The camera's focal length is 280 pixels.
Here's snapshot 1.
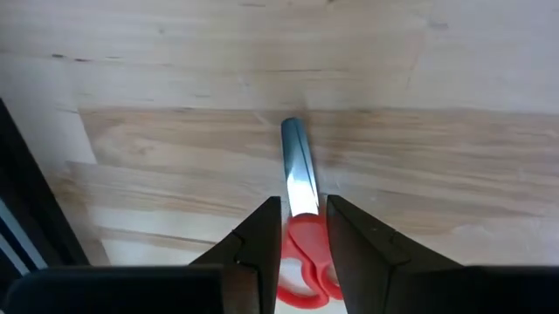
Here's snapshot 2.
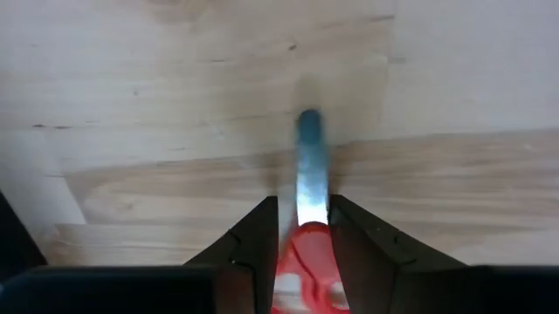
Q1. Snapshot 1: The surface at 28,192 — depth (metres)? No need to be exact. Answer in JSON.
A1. {"result_m": 0.13}

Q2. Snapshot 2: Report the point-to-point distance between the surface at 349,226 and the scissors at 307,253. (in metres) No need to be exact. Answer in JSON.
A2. {"result_m": 0.03}

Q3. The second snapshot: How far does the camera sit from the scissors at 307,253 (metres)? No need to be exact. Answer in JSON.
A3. {"result_m": 0.11}

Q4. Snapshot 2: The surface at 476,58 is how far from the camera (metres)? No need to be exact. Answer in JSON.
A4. {"result_m": 0.08}

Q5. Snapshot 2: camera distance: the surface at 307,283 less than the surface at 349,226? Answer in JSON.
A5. {"result": false}

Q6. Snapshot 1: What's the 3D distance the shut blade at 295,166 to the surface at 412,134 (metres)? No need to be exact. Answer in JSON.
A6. {"result_m": 0.04}

